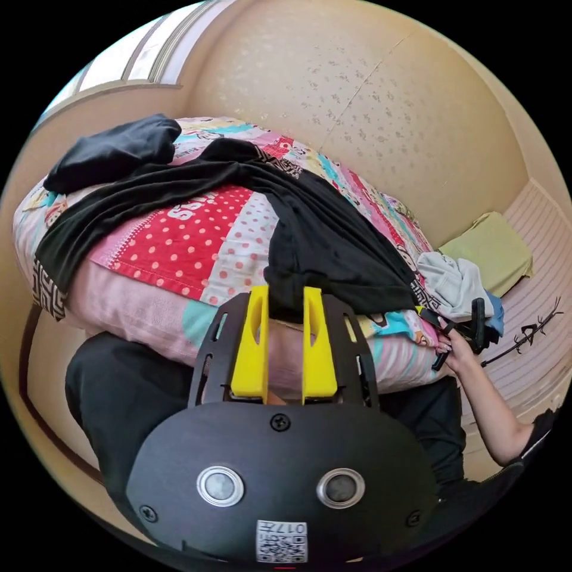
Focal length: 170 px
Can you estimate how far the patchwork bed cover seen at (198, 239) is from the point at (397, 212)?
approx. 1517 millimetres
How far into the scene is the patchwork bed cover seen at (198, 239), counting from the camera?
approx. 169 millimetres
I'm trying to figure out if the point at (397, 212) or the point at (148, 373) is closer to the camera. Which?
the point at (148, 373)
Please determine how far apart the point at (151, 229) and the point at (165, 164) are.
approx. 184 millimetres
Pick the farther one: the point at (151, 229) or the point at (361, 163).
the point at (361, 163)
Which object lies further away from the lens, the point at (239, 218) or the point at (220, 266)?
the point at (239, 218)
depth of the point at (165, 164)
approx. 204 millimetres
